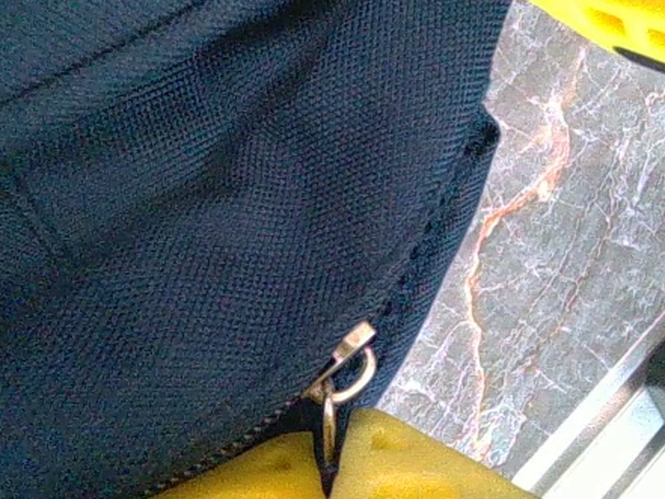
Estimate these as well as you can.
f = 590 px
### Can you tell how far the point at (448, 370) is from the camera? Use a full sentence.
The point at (448, 370) lies at roughly 0.193 m from the camera.

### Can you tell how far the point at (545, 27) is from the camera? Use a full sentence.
The point at (545, 27) lies at roughly 0.194 m from the camera.

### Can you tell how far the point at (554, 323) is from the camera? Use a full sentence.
The point at (554, 323) lies at roughly 0.209 m from the camera.

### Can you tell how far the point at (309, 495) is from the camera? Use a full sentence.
The point at (309, 495) lies at roughly 0.070 m from the camera.

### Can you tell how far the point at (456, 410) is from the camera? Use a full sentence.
The point at (456, 410) lies at roughly 0.195 m from the camera.

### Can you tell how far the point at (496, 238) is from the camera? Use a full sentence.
The point at (496, 238) lies at roughly 0.195 m from the camera.

